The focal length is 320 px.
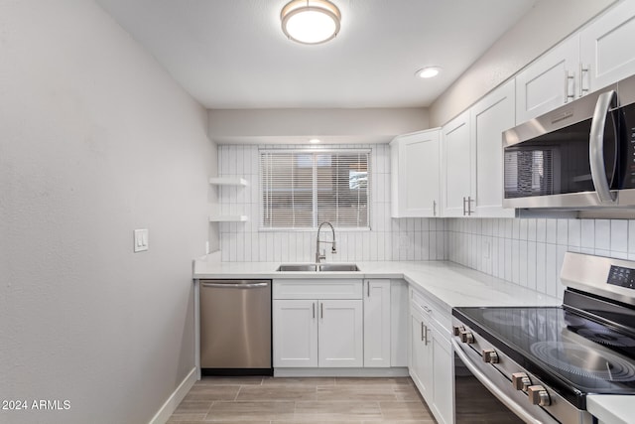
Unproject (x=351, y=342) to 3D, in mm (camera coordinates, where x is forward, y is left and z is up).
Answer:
(2736, -290, -1101)

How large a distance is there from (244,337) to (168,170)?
1.50 m

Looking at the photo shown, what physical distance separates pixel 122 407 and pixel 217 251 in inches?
67.3

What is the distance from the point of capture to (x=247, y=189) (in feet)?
11.3

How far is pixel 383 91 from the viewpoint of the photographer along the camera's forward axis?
2676 mm

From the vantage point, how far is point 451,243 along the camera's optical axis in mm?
3250

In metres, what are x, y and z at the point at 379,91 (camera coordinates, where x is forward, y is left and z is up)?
(2.67, -0.51, 0.99)

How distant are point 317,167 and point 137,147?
6.34 ft

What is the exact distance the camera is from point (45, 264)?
1.21 metres

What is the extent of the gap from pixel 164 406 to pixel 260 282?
3.49 feet

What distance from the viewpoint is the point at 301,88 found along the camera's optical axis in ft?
8.50

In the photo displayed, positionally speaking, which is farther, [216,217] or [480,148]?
[216,217]

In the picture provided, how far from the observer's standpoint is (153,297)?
6.67ft

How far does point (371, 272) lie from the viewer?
2746 mm

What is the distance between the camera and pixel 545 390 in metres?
0.98

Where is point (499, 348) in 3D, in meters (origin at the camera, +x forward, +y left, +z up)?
(1.22, -0.69, -0.51)

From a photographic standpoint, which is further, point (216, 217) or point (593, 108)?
point (216, 217)

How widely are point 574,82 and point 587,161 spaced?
387 mm

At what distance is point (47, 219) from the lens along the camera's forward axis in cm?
122

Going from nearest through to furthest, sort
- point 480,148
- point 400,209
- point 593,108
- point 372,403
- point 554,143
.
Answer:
point 593,108 < point 554,143 < point 480,148 < point 372,403 < point 400,209

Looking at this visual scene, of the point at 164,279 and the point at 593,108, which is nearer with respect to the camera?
the point at 593,108

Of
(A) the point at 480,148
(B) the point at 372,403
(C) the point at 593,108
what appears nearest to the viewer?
(C) the point at 593,108

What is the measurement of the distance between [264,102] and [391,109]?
1.20m
